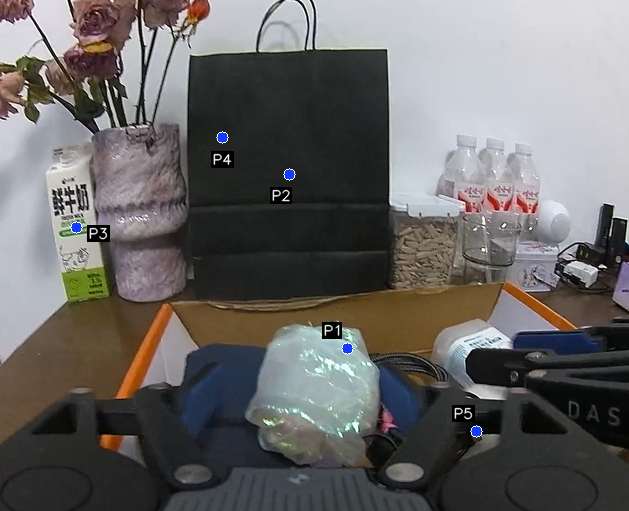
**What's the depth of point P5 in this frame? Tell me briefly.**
Close to 0.086 m.

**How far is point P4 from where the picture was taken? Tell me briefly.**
I'd say 0.418 m.

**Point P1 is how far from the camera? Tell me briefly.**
It's about 0.135 m away.

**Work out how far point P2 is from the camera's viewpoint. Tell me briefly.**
I'd estimate 0.437 m.

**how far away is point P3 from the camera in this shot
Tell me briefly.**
Its depth is about 0.436 m.

